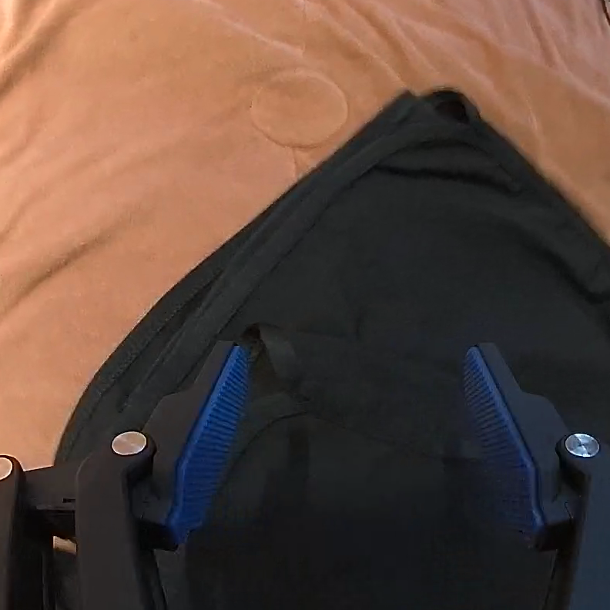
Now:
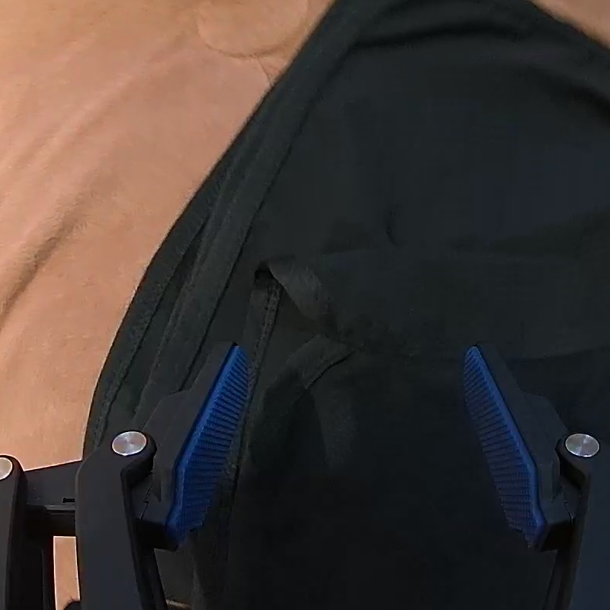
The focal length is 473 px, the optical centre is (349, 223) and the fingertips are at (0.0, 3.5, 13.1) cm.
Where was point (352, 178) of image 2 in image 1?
[340, 278]
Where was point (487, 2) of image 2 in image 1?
[494, 159]
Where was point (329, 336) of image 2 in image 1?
[290, 395]
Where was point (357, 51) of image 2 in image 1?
[375, 172]
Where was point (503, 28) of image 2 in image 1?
[499, 184]
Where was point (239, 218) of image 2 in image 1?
[242, 286]
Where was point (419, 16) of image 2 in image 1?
[434, 157]
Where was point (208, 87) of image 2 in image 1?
[246, 164]
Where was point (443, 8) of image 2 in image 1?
[456, 155]
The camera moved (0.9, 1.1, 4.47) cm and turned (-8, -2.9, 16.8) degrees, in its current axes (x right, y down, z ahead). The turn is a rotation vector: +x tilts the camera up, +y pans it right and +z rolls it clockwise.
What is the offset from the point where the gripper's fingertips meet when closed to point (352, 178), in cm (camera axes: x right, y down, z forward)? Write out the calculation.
In image 1: (340, 278)
Lens distortion: small
With the camera's turn undone = (340, 278) rotated by (8, 2.9, -16.8) degrees = (370, 209)
Shift in y = 209 - 178 = 31 px
Pixels from centre = 209 - 223 = -14 px
Depth = (focal length × move down - pixels from centre × move ahead) / shift = (473 × 1.1 - (-14) × 4.47) / 31 = (520.3 - (-62.58)) / 31 = 582.88 / 31 = 18.8 cm
Right of the camera = (x - centre x) × depth / focal length = (352 - 349) × 18.8 / 473 = 0.1 cm
Down from the camera = (y - centre y) × depth / focal length = (178 - 223) × 18.8 / 473 = -1.8 cm
From the fingertips = (right, down, depth) - fingertips = (0.1, -1.8, 18.8) - (0.0, 3.5, 13.1) = (0.1, -5.3, 5.7) cm
Would closing now pinch that exact spot? no
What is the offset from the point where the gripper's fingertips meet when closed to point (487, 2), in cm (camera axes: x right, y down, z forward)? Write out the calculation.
In image 1: (494, 159)
Lens distortion: too large to triangulate
Estimated depth ≈ 21.6 cm
Right of the camera ≈ 7.1 cm
Down from the camera ≈ -11.3 cm
From the fingertips = (right, down, depth) - fingertips = (7.1, -11.3, 21.6) - (0.0, 3.5, 13.1) = (7.1, -14.8, 8.5) cm
Would closing now pinch that exact spot? no
